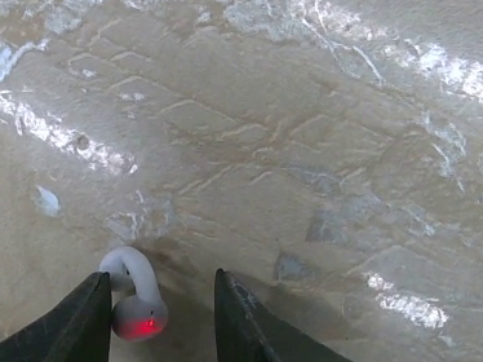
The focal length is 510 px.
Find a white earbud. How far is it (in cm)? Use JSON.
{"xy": [140, 313], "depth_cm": 14.4}
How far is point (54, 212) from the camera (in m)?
0.160
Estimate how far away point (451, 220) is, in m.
0.132
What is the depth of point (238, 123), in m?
0.140
